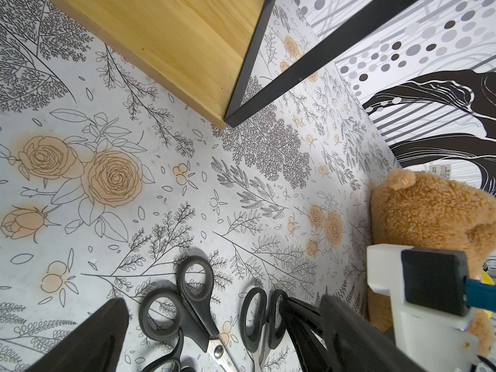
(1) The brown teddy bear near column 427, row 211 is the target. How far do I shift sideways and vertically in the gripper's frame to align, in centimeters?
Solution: 27.0 centimeters to the right; 6.1 centimeters down
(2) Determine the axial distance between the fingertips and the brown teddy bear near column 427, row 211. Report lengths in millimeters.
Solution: 167 millimeters
